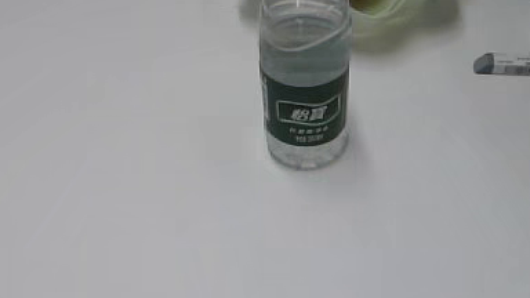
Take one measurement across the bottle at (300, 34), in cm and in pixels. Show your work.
Real span: about 5.6 cm
Opposite edges: (258, 34), (351, 34)
Span in the image = 351 - 258 = 93 px
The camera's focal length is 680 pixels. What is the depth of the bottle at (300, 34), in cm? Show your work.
Distance from the camera = focal length * real span / span in the image = 680 * 5.6 / 93 = 40.9 cm
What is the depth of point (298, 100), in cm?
43.1
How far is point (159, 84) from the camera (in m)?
0.554
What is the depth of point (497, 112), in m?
0.507
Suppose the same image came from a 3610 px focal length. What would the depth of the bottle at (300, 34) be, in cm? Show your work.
Distance from the camera = focal length * real span / span in the image = 3610 * 5.6 / 93 = 217.4 cm
